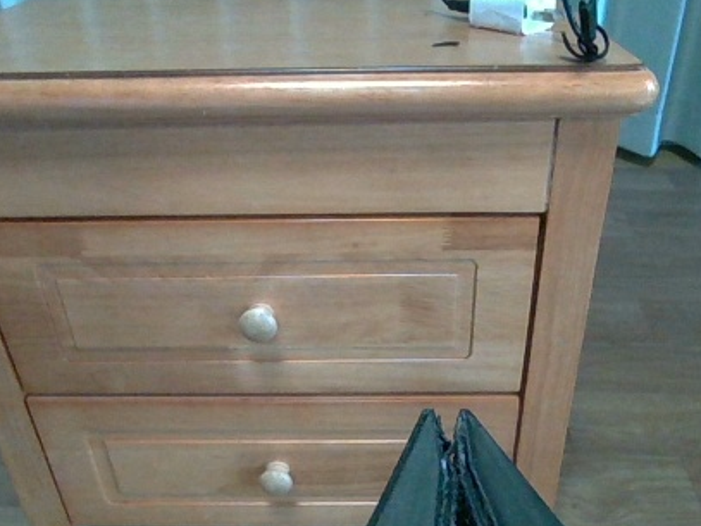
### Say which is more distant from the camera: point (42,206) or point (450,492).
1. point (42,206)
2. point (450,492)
1. point (42,206)

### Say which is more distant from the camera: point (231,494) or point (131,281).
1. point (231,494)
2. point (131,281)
1. point (231,494)

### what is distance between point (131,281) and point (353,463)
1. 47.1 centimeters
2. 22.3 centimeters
2. 22.3 centimeters

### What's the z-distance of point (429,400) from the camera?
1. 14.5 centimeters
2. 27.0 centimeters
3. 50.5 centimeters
3. 50.5 centimeters

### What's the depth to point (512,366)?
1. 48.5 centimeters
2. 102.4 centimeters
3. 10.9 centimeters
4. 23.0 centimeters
1. 48.5 centimeters

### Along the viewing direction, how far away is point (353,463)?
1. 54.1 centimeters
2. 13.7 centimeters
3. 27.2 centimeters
1. 54.1 centimeters

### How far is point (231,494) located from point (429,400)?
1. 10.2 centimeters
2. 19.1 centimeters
2. 19.1 centimeters

